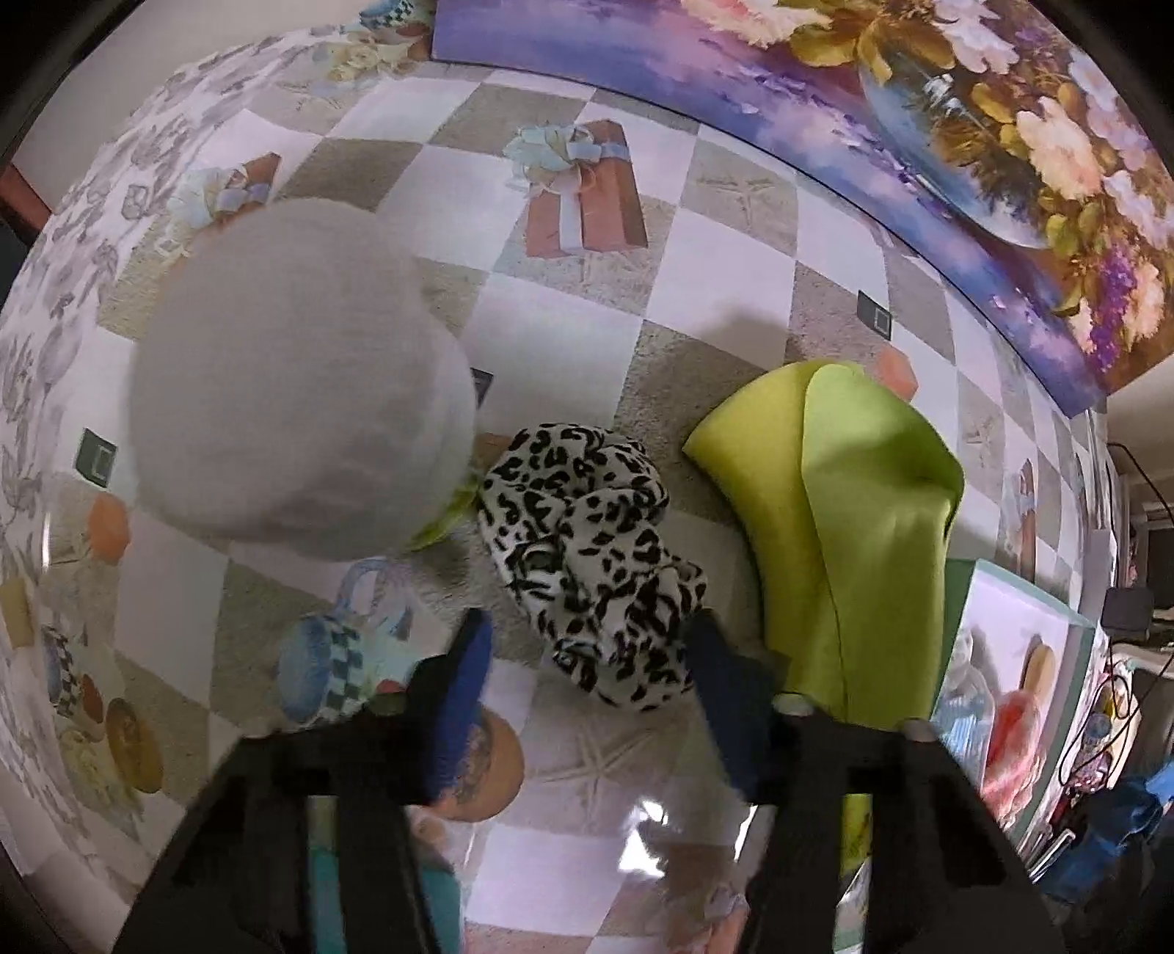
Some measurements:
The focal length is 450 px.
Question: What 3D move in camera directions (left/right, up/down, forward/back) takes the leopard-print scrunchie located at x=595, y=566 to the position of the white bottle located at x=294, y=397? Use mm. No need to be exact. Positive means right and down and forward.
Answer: [-37, -28, -71]

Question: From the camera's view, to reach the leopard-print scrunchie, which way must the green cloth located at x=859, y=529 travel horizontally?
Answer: left

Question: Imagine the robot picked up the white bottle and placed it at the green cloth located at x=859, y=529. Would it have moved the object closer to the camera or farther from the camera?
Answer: farther

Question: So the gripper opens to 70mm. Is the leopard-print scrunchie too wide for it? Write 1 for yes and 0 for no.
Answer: 0

